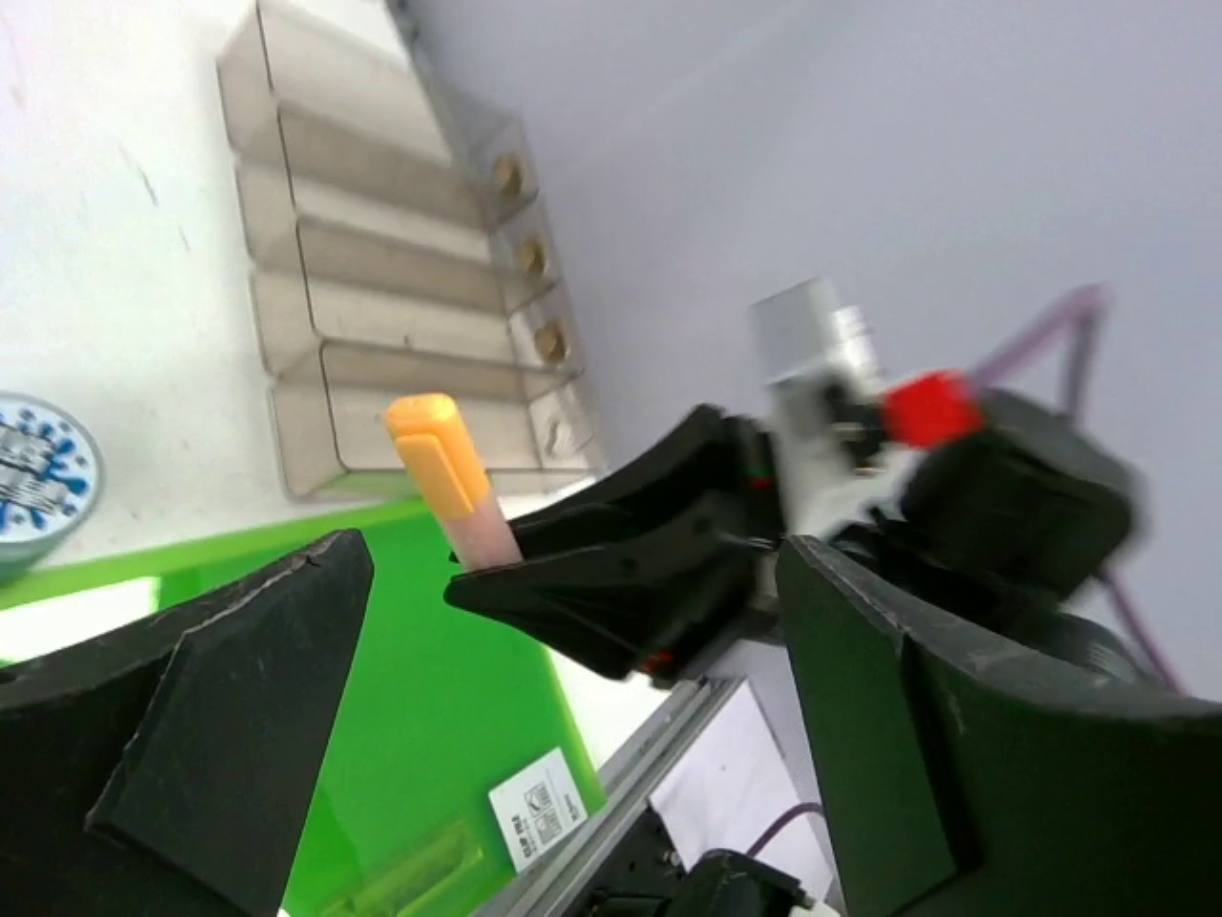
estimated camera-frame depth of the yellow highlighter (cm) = 25.7
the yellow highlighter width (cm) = 2.4
